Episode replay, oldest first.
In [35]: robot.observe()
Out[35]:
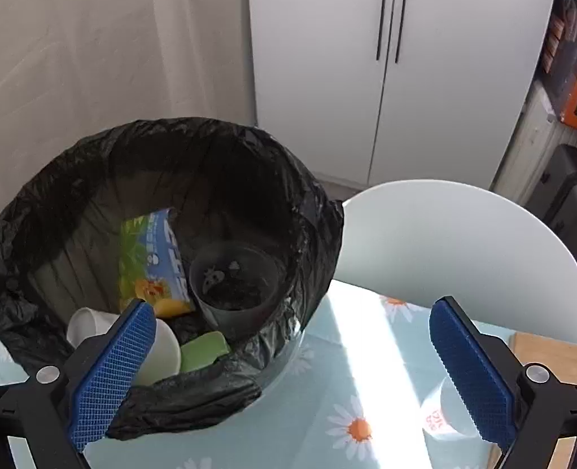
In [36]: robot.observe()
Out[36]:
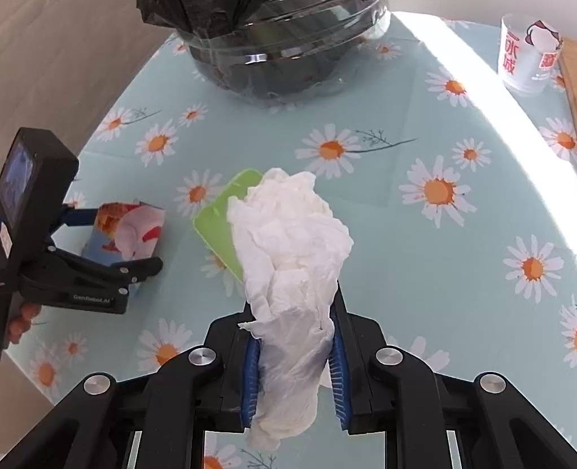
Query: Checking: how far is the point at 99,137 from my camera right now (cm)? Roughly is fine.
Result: 42 cm
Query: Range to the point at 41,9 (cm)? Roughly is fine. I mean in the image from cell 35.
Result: 40 cm
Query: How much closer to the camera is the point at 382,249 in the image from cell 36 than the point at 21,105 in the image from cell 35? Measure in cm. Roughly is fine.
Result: 19 cm
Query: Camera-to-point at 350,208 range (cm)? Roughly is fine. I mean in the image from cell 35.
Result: 42 cm
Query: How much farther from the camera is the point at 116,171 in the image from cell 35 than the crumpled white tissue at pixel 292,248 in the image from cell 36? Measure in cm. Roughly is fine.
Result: 20 cm
